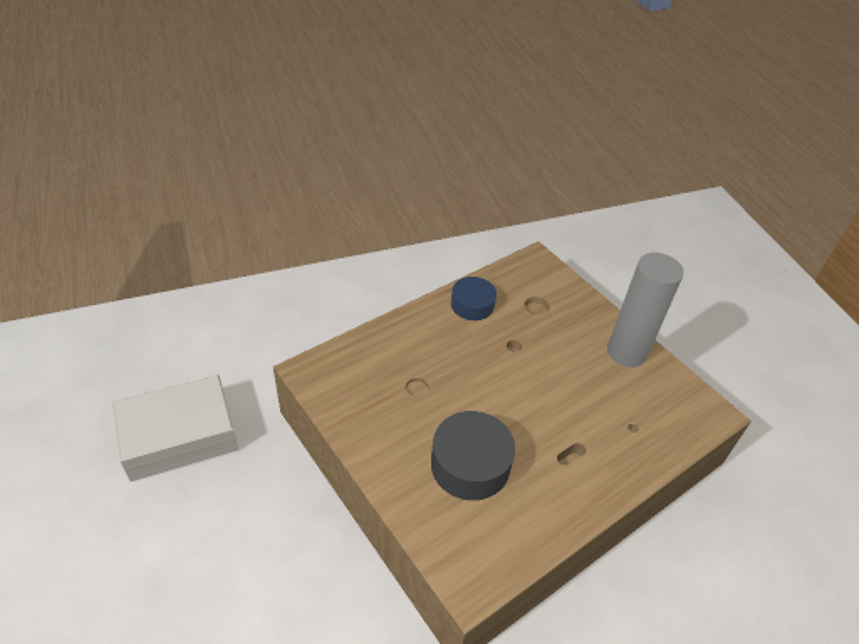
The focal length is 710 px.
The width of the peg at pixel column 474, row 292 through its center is 0.028 m.
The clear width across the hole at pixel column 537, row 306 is 0.016 m.
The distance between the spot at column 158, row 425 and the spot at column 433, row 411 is 0.157 m.
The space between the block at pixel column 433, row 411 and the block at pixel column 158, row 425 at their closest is 0.030 m.
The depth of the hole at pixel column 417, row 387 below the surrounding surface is 0.003 m.
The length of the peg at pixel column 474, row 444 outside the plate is 0.019 m.
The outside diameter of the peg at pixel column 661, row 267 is 0.024 m.
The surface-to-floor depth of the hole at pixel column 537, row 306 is 0.006 m.
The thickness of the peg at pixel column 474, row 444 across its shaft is 0.042 m.
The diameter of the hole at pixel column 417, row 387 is 0.013 m.
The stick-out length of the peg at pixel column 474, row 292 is 0.011 m.
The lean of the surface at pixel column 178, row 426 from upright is 90°.
